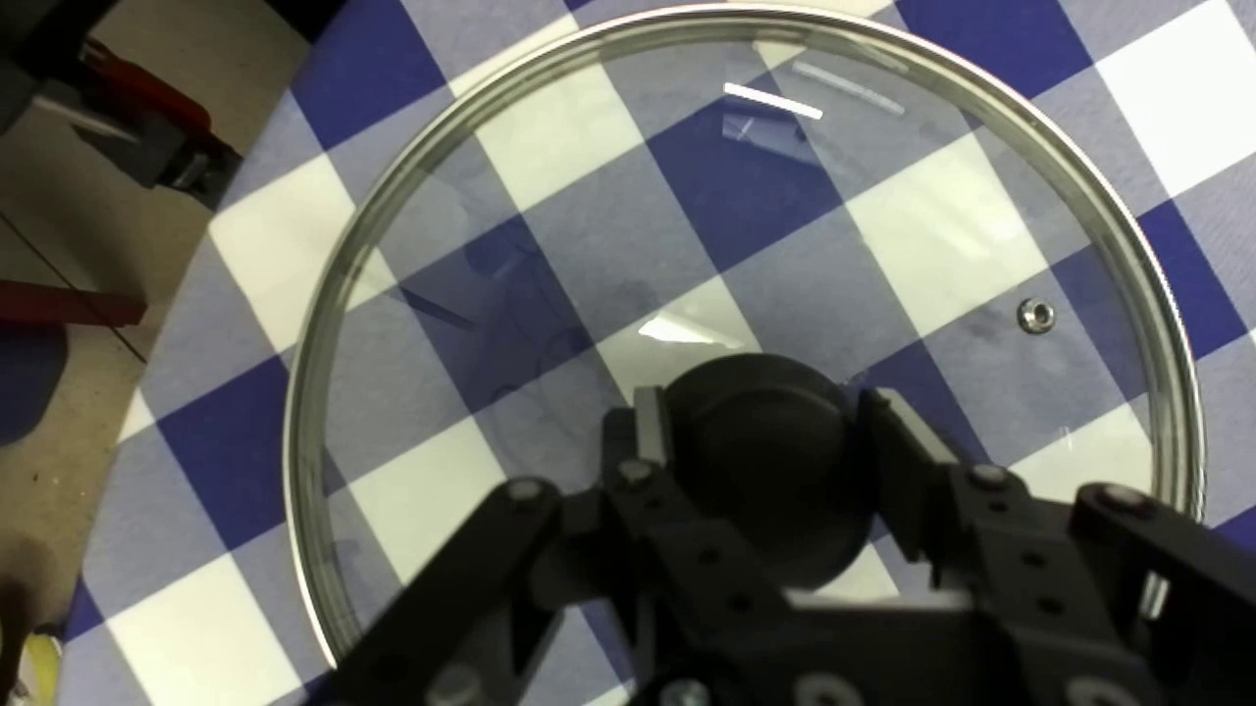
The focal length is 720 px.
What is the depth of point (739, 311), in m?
0.206
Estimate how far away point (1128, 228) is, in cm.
19.3
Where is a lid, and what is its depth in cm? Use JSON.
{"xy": [739, 179], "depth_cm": 20.4}
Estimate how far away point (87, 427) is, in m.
1.036
